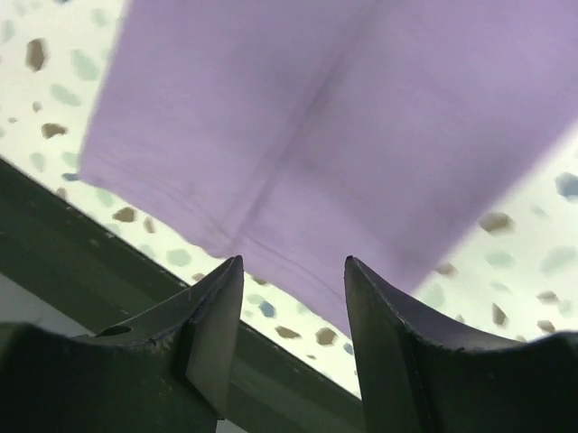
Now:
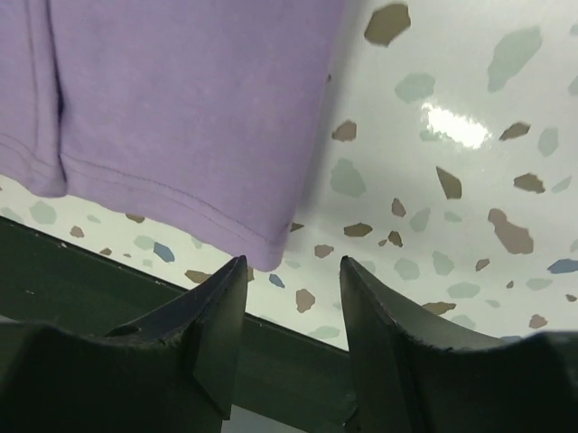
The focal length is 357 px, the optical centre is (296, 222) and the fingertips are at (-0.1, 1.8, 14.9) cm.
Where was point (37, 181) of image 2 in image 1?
[213, 245]
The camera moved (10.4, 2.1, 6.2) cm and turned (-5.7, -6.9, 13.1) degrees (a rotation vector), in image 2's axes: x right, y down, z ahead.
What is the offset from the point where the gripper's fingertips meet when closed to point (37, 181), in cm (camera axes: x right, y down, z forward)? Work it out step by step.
Match in image 1: (213, 245)
Lens distortion: small
Without the rotation = (213, 245) rotated by (5.7, 6.9, -13.1) degrees = (260, 223)
Disparity in x = 260 - 37 = 223 px
Pixels from centre = 260 - 296 = -36 px
Depth = (focal length * move right - pixels from centre * move ahead) / disparity = (357 * 10.4 - (-36) * 6.2) / 223 = (3712.8 - (-223.2)) / 223 = 3936 / 223 = 17.7 cm
Right of the camera ~ -13.1 cm
Down from the camera ~ -2.0 cm
Offset = (right, down, depth) - fingertips = (-13.1, -2.0, 17.7) - (-0.1, 1.8, 14.9) = (-13.0, -3.8, 2.8) cm
Would closing now pinch that exact spot? no
